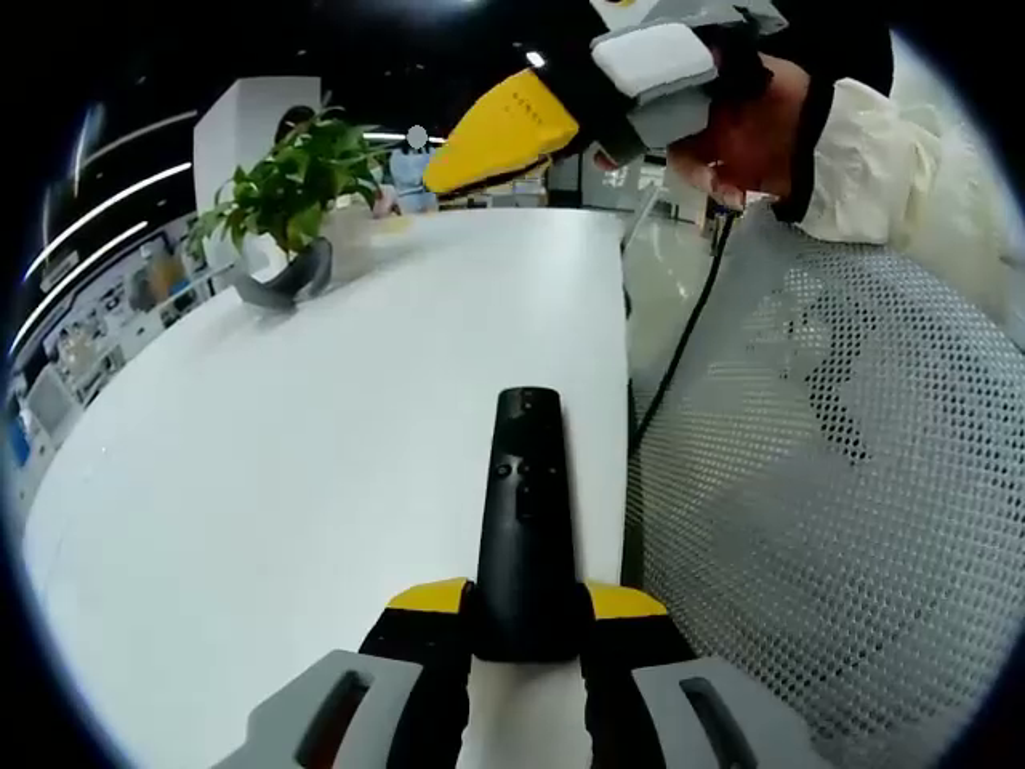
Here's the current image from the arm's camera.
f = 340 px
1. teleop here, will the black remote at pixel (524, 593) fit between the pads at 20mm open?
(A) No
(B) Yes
A
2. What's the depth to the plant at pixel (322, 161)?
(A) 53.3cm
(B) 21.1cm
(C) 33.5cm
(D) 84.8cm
C
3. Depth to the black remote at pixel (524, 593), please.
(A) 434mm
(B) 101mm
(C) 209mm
B
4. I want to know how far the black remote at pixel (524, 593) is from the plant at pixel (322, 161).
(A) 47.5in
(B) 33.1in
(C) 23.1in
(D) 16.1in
C
